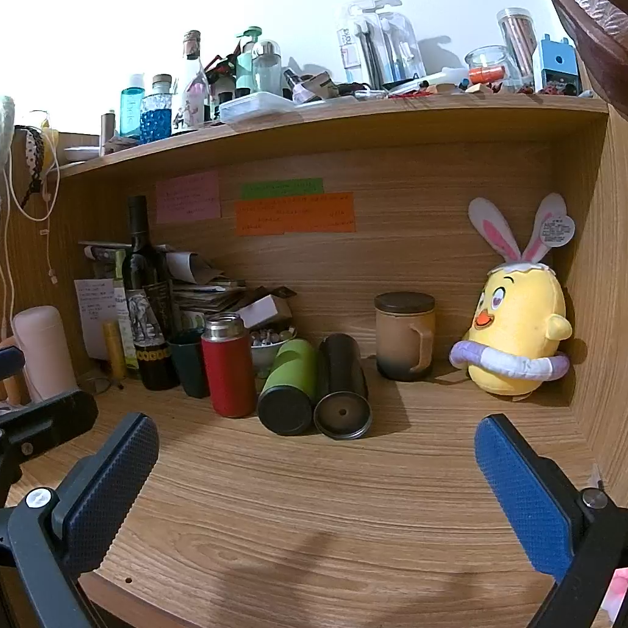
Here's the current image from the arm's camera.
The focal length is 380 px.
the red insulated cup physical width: 0.06 metres
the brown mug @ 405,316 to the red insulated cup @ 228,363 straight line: 0.24 metres
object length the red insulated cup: 0.13 metres
